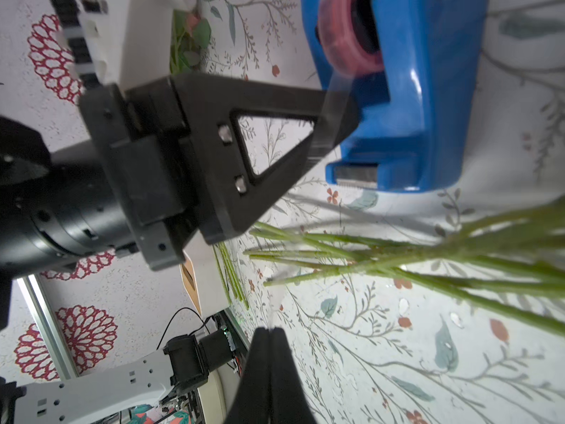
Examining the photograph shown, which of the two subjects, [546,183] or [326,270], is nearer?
[546,183]

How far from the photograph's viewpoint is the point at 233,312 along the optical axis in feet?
1.583

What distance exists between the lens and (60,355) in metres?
0.583

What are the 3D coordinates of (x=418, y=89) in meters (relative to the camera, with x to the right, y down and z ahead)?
(0.051, -0.043, 0.091)

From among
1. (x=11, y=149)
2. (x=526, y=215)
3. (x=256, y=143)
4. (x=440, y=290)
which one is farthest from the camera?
(x=256, y=143)

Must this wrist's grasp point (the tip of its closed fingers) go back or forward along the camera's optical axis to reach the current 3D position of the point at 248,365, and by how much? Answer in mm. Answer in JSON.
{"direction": "back", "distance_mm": 23}

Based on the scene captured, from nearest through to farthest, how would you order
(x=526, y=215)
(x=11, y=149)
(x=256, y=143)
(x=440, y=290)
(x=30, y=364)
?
(x=11, y=149)
(x=526, y=215)
(x=440, y=290)
(x=256, y=143)
(x=30, y=364)

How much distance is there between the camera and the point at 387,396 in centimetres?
18.6

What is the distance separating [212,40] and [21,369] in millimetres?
842

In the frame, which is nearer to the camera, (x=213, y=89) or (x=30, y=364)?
(x=213, y=89)

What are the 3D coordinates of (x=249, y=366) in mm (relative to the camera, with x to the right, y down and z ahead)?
(-10, 44, 72)

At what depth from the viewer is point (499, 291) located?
11.5 cm

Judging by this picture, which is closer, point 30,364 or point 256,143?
point 256,143

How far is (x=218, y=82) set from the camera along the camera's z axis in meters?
0.094

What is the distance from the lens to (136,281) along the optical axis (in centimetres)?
67.2

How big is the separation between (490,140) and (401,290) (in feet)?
0.301

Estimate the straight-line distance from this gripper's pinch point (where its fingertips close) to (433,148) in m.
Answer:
0.098

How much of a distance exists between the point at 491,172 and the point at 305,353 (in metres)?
0.246

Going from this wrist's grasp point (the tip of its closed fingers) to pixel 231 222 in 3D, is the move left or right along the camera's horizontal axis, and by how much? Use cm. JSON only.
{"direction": "left", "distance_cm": 1.8}

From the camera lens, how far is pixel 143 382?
354 mm

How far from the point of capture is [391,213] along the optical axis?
0.150 metres

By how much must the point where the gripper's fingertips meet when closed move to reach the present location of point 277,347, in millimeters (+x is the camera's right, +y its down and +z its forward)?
(3, -6, -15)

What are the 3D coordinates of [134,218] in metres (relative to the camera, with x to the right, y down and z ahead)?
(-0.055, 0.002, 0.084)

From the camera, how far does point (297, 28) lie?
180 millimetres

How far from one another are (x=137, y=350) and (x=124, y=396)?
489 millimetres

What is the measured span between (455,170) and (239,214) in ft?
0.322

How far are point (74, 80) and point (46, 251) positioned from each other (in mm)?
570
